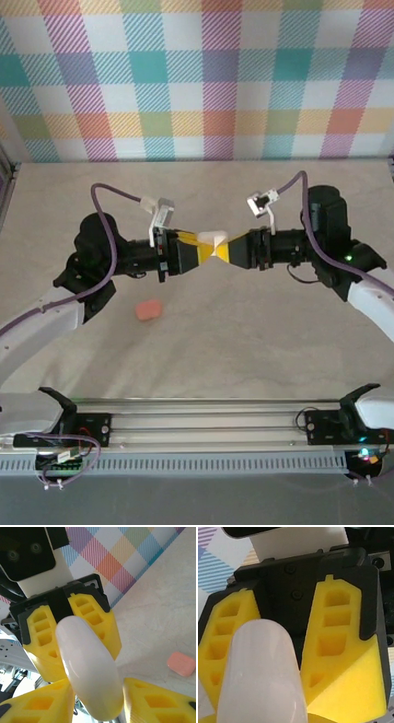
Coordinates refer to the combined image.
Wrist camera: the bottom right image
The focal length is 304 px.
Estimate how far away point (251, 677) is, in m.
0.068
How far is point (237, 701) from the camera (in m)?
0.065
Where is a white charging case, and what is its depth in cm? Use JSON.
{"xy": [261, 702], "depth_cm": 6.4}
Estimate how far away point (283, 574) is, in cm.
16.2
